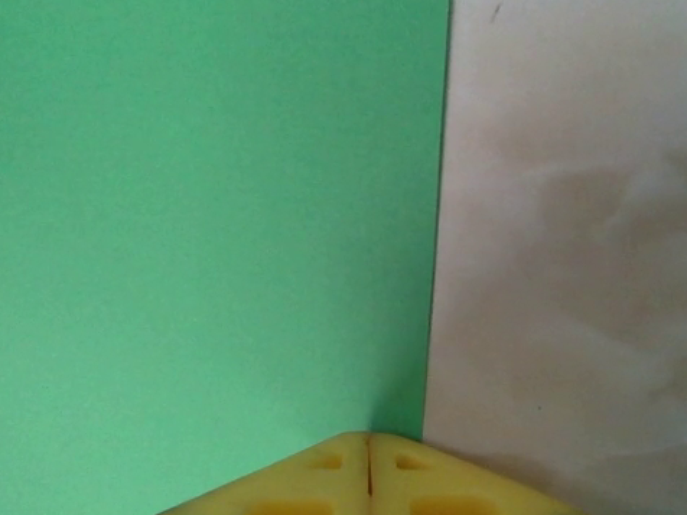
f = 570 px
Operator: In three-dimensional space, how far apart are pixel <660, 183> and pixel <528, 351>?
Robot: About 2.6 cm.
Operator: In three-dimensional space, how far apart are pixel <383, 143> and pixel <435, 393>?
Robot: About 3.7 cm.
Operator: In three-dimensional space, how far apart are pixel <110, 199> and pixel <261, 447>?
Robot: About 5.1 cm.
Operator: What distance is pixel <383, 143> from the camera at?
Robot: About 7.7 cm.
